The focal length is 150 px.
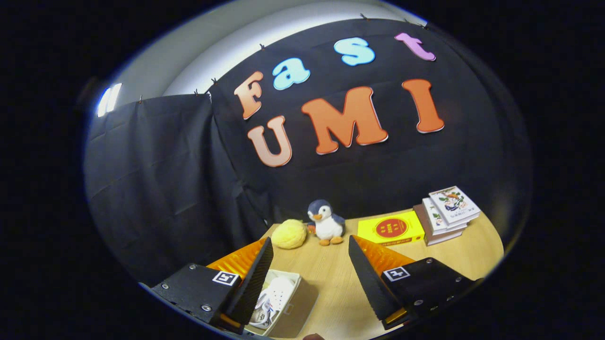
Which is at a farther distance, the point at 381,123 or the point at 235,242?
the point at 235,242

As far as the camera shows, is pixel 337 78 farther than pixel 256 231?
No

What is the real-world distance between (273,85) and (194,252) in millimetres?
1322

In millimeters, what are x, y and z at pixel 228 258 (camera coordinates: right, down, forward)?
(-63, 74, 95)

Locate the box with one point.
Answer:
[302,302]

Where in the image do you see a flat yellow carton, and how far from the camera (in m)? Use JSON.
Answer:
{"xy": [392, 228], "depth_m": 0.520}

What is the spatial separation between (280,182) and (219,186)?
1.547ft

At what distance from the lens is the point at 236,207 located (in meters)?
1.027

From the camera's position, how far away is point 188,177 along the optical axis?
83.1 centimetres

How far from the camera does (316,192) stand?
911 mm

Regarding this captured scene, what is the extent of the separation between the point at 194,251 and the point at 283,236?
0.697 m

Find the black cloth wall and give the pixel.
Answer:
[165, 179]

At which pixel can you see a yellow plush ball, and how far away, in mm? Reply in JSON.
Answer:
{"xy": [289, 234], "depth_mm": 620}

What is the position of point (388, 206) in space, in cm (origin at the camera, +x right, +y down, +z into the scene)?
(43.6, 18.7, 74.1)

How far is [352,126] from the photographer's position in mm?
686

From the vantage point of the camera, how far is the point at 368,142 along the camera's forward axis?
2.232ft

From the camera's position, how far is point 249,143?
1.007m

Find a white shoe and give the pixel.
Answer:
(274, 295)

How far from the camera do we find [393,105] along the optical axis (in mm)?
562

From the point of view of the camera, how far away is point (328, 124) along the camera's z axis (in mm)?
734

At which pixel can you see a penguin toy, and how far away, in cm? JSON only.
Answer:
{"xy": [326, 222], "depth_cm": 61.1}

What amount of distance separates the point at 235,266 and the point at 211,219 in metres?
1.044

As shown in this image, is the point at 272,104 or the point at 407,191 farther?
the point at 272,104
